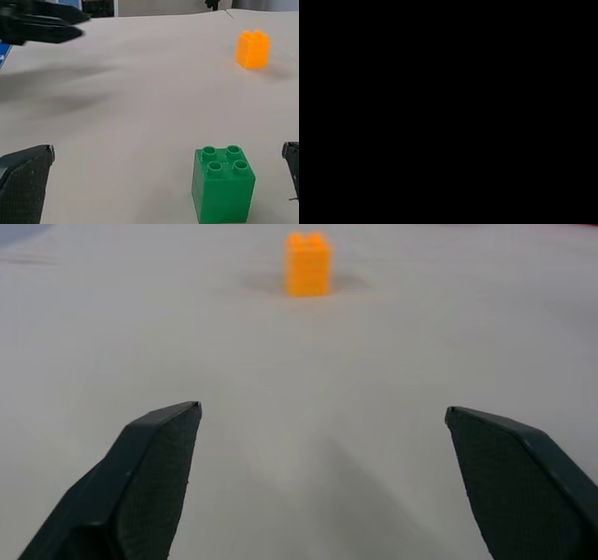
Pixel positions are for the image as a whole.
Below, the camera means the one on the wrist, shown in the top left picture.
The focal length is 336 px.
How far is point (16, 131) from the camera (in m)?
0.307
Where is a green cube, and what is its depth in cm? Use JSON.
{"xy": [223, 184], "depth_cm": 19.7}
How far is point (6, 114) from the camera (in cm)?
32.9
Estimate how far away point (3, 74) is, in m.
0.409
